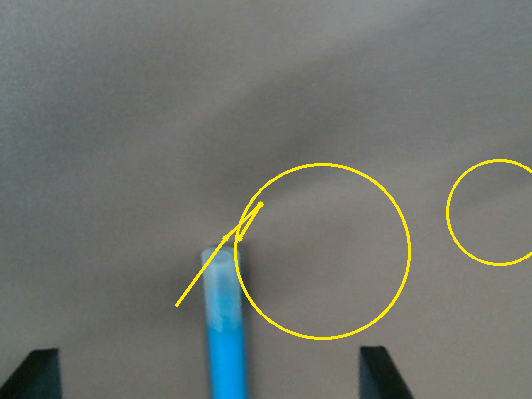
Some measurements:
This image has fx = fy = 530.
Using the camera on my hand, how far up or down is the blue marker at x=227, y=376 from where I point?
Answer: down 43 millimeters
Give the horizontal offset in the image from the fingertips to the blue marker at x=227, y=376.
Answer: right 3 millimeters
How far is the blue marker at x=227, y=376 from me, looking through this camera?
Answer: 239 millimeters
